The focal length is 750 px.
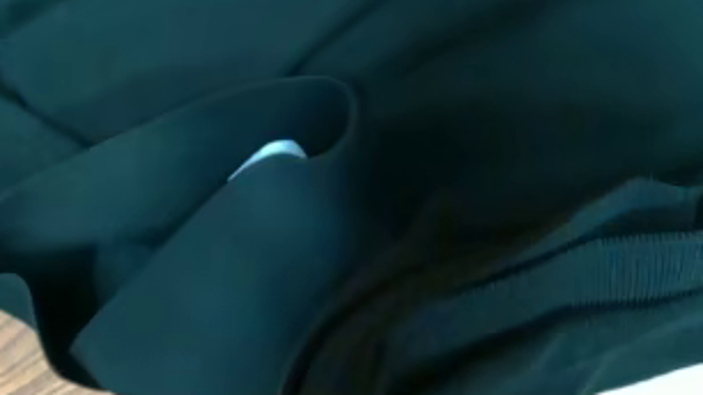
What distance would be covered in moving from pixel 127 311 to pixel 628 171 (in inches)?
7.23

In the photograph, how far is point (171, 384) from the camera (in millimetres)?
277

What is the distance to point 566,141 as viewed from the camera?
268 millimetres

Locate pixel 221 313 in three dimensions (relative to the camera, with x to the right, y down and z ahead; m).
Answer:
(-0.049, 0.044, 0.278)

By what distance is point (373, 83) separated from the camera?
0.28m

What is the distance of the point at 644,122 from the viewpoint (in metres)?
0.26

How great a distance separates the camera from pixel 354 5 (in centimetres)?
27.2

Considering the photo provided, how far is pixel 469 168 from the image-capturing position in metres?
0.28

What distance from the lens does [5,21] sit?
11.61 inches

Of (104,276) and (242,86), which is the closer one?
(242,86)

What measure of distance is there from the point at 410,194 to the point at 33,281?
0.491 ft

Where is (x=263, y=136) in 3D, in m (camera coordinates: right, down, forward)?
(-0.032, -0.022, 0.271)

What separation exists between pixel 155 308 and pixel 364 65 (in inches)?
4.60

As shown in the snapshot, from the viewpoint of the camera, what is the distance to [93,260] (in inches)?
11.47

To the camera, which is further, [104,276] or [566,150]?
[104,276]

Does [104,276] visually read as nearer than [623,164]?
No

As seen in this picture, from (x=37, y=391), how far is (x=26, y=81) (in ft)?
0.50

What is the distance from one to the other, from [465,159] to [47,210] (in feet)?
0.51

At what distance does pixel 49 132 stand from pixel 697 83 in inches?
9.48

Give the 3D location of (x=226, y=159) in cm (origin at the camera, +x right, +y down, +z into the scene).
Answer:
(-4.6, -1.4, 27.5)

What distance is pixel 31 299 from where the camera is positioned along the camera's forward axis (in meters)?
0.28
